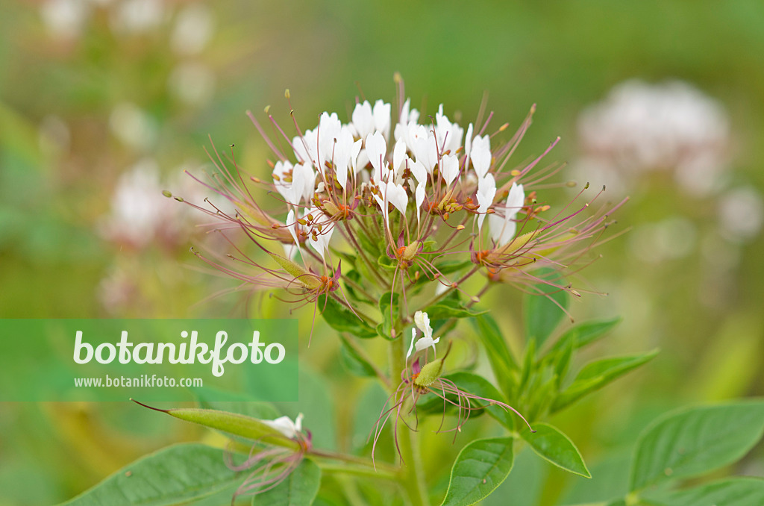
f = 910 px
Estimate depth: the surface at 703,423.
18.8 cm
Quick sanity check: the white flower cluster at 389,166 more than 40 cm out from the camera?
No
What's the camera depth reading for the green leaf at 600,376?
17.5 cm
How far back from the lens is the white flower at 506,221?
17.8 cm
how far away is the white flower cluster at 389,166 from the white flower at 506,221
2.6 cm
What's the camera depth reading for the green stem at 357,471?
17.7 cm
